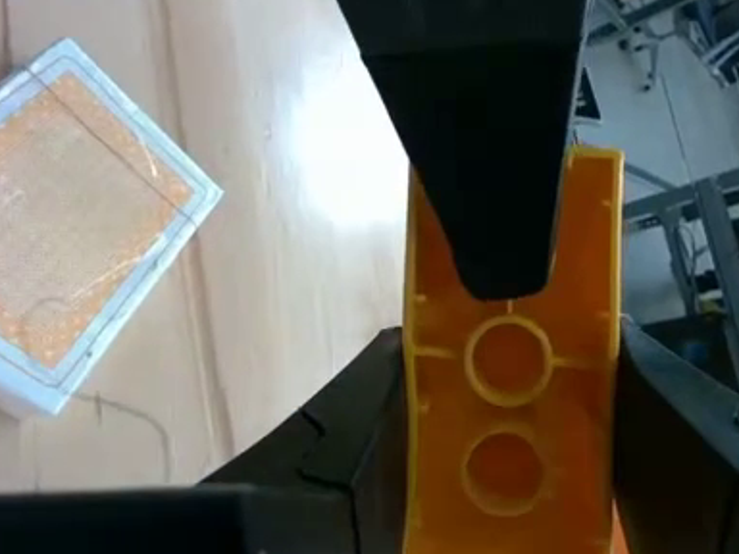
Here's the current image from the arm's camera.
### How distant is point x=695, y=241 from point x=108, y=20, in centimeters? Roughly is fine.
The distance from point x=108, y=20 to point x=695, y=241 is 345 cm.

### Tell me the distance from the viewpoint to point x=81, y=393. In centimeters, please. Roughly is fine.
Point x=81, y=393 is at a depth of 20 cm.

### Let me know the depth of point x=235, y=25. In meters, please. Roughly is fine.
Seen from the camera, point x=235, y=25 lies at a depth of 0.28 m.

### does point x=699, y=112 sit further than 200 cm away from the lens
Yes

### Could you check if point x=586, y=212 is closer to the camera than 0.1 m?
Yes

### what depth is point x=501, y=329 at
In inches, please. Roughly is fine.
The distance between the lens and point x=501, y=329 is 3 in.

